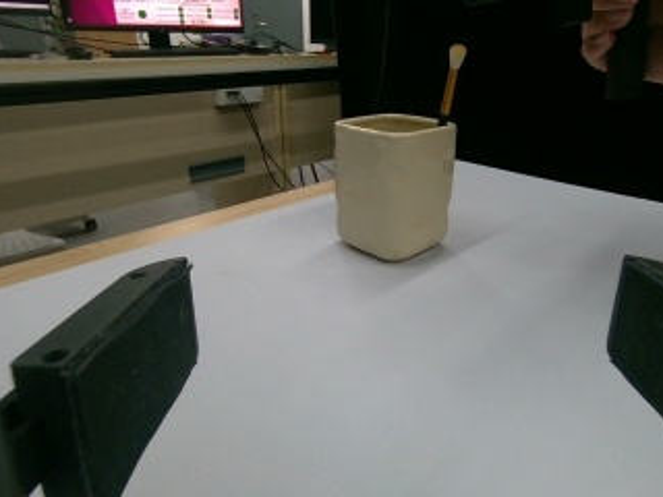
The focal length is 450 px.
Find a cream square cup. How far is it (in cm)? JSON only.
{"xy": [396, 150], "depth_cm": 33.0}
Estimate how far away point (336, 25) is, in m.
1.43
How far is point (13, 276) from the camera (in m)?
0.39
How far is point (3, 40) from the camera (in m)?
1.58
